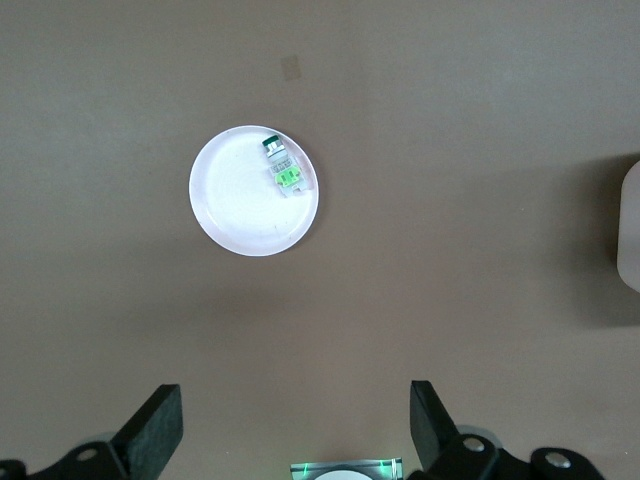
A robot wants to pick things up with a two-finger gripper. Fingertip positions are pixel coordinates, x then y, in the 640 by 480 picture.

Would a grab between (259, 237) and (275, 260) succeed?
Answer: No

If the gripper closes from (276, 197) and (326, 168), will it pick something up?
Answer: Yes

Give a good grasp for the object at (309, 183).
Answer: [[276, 235], [286, 255]]

